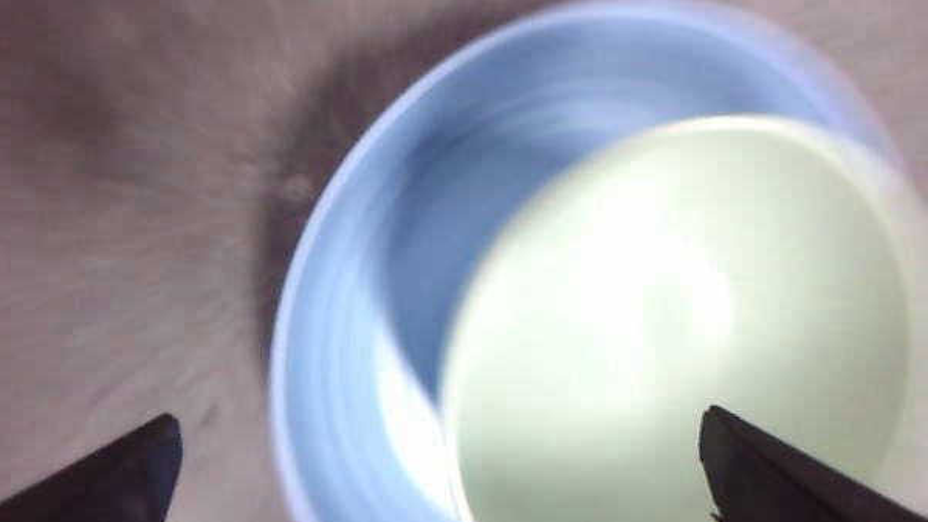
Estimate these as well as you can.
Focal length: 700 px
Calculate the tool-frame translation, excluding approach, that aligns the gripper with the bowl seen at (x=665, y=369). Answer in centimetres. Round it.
It's 7 centimetres to the right and 4 centimetres down.
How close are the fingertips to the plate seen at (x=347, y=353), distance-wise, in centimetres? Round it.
Something like 8 centimetres.
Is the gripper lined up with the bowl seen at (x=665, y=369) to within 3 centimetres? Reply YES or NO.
NO
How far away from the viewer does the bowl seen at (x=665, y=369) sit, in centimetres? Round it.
Approximately 23 centimetres.
